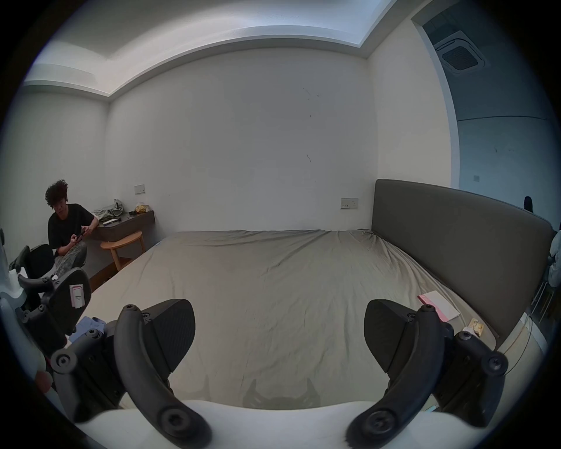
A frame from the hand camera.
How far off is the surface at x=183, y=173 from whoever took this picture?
1.36 m
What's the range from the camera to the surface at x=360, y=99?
1.16 m
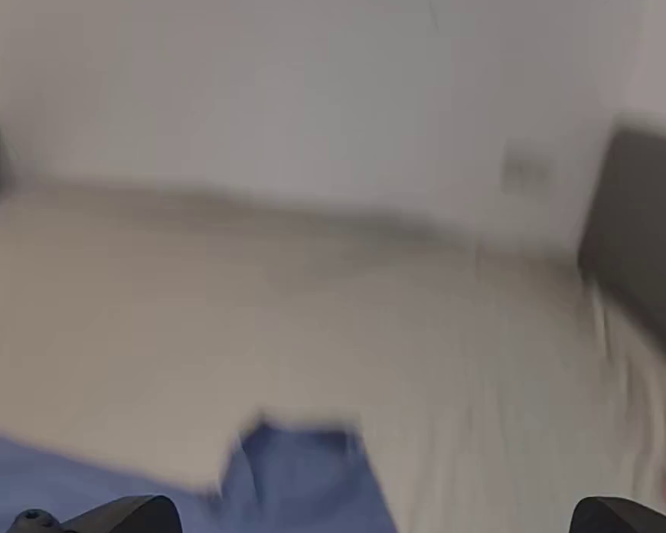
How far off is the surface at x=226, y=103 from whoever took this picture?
1.32 m
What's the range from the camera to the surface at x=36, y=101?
1.36 m
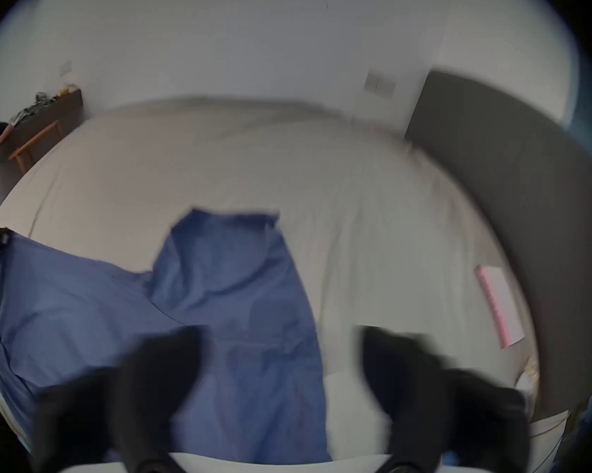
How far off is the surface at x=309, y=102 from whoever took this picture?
0.95 m
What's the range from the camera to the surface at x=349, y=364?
0.20 m
